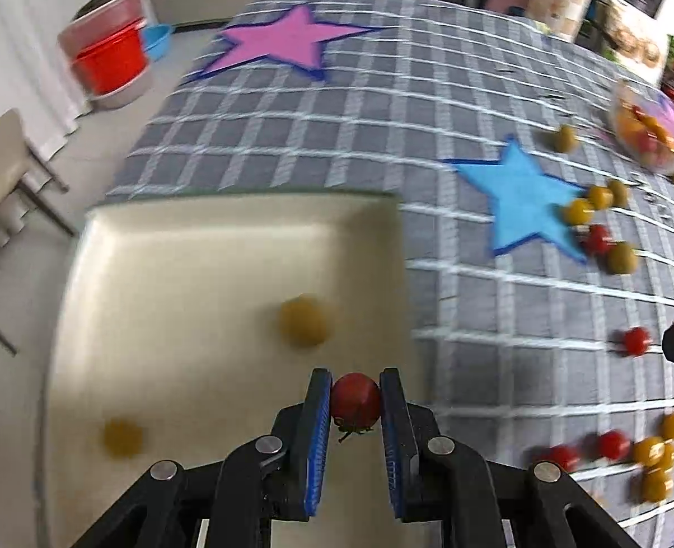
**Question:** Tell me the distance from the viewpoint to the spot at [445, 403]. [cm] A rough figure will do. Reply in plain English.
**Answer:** The spot at [445, 403] appears at a camera distance of 17 cm.

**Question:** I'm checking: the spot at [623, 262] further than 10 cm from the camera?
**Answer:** yes

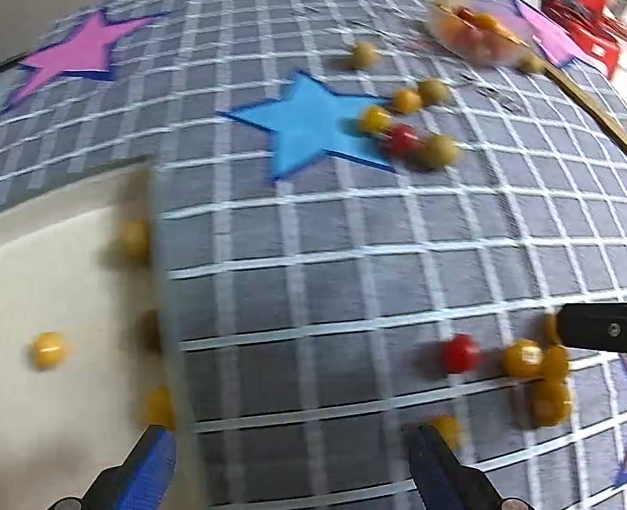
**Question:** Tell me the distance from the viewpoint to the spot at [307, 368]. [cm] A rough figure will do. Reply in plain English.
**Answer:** The spot at [307, 368] appears at a camera distance of 19 cm.

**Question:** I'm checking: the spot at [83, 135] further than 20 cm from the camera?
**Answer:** yes

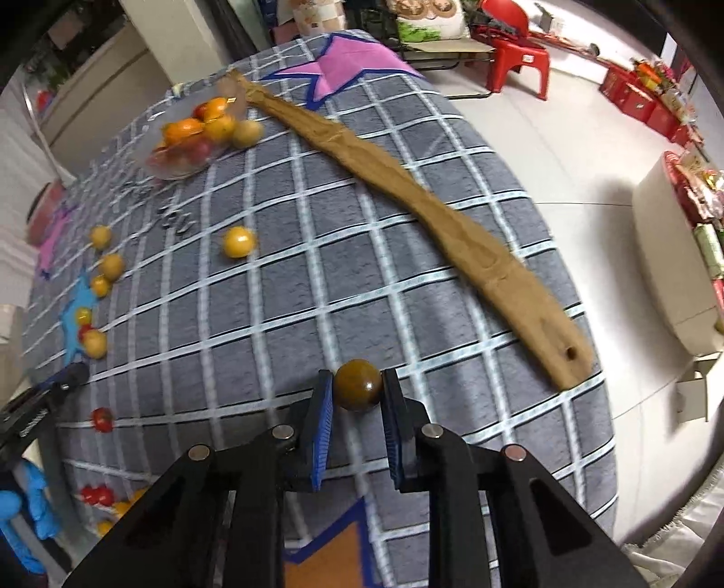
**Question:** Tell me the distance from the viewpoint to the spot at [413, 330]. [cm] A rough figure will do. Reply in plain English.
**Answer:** The spot at [413, 330] appears at a camera distance of 14 cm.

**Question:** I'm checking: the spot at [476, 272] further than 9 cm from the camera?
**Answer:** yes

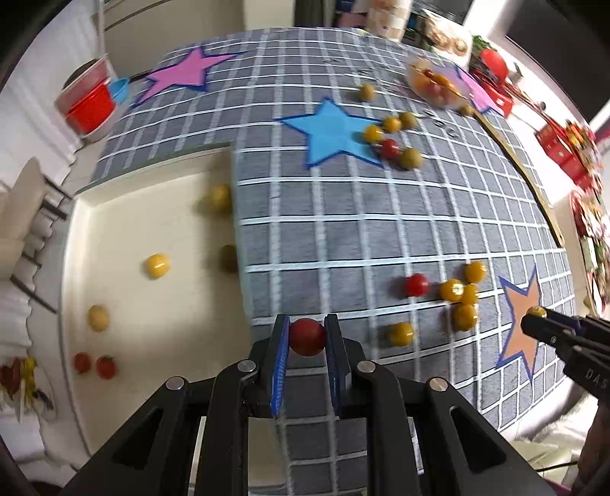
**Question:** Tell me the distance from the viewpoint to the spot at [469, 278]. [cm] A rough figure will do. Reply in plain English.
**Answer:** The spot at [469, 278] appears at a camera distance of 19 cm.

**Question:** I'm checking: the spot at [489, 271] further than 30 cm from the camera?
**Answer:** no

